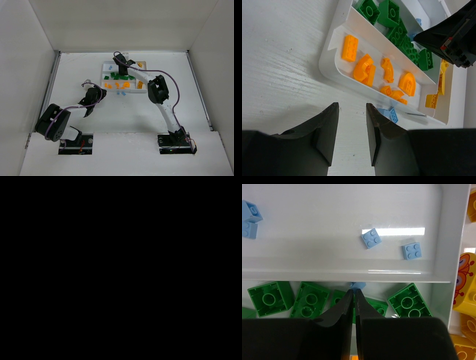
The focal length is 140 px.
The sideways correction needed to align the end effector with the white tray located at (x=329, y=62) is 0.026 meters left.
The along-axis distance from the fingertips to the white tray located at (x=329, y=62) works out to 0.035 meters.
